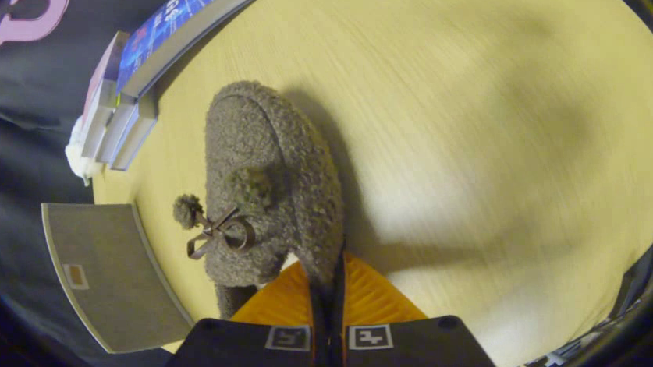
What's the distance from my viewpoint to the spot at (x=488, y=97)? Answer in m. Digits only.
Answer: 0.135
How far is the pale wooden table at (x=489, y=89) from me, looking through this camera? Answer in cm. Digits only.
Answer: 13.4
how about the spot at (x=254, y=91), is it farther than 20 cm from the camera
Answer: no
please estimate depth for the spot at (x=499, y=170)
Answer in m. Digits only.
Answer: 0.134
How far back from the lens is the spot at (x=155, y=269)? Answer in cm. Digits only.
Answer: 30.8
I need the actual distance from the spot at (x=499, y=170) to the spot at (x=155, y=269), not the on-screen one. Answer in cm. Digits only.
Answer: 43.9
